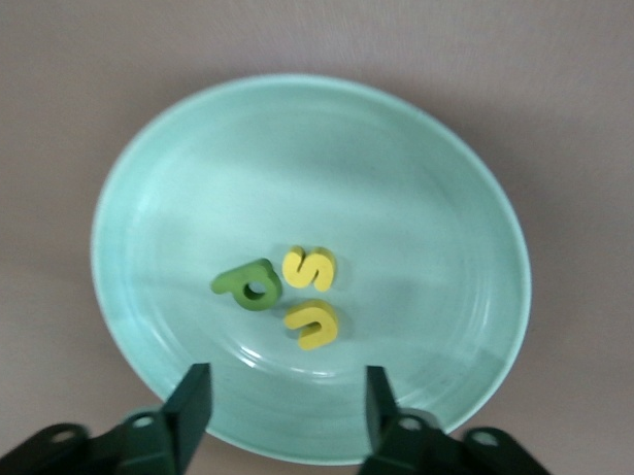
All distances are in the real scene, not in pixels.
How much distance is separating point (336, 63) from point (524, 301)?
0.415 feet

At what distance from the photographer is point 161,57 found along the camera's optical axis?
174 mm

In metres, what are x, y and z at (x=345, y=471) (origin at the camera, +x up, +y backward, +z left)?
(-0.150, -0.253, -0.018)

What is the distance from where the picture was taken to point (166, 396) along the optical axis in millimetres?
215

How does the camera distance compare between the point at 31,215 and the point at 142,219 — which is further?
the point at 31,215

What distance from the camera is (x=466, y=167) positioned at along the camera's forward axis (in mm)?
154

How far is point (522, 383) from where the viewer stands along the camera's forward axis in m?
0.21

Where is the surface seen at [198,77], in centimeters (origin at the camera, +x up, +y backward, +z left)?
(7.0, -17.5, 5.2)

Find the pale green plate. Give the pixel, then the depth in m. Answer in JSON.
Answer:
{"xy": [397, 177], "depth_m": 0.172}

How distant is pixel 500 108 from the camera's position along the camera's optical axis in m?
0.16

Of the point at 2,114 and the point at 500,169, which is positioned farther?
the point at 2,114

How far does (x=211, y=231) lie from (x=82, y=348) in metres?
0.13

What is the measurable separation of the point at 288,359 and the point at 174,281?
0.07 metres

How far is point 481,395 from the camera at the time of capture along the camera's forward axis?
187mm

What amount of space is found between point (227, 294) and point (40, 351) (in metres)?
0.14

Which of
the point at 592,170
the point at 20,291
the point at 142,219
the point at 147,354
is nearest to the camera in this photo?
the point at 592,170

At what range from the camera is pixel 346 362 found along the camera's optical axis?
0.703 ft

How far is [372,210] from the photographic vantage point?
0.18 m
